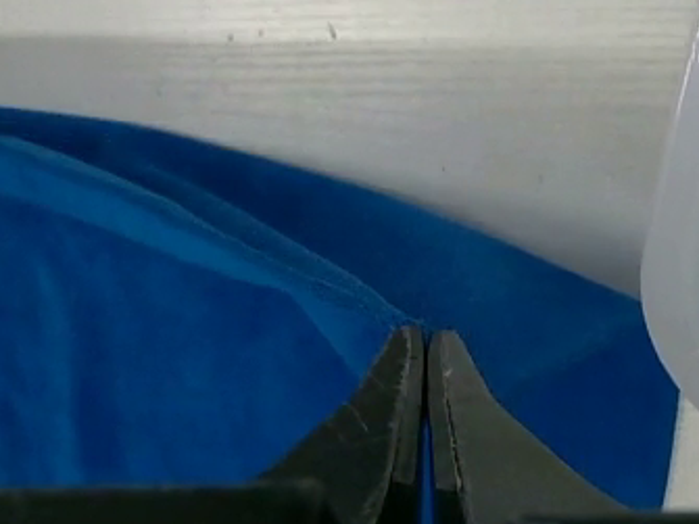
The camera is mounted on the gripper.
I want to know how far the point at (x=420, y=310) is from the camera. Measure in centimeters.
Maybe 29.9 centimeters.
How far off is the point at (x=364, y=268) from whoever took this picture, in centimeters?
That's 30.7 centimeters.
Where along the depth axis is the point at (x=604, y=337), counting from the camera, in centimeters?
Maybe 27.2 centimeters.
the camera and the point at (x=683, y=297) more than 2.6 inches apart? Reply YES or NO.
YES
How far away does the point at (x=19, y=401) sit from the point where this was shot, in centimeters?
Roughly 40.1 centimeters.
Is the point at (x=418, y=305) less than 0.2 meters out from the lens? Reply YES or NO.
NO
